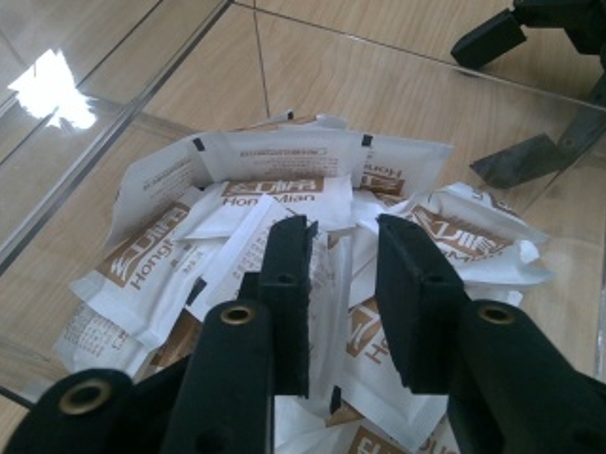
Query: Find the distance between the white sachet at (x=334, y=292) and the camera. Report lengths in centimetres. Round it.
Result: 10 cm
Query: What is the distance between the camera and the spot at (x=466, y=417) (centimetres)? Round it.
Result: 7 cm
Query: The spot at (x=377, y=161) and the spot at (x=220, y=358): which is further from the camera?
Result: The spot at (x=377, y=161)
